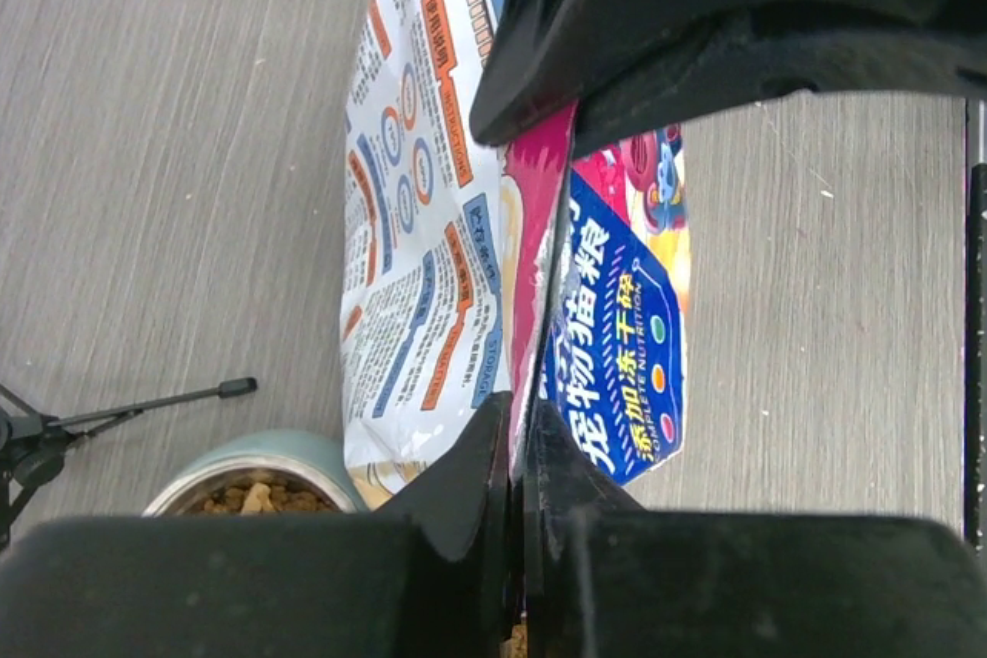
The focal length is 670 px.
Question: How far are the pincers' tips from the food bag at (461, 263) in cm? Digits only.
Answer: 7.6

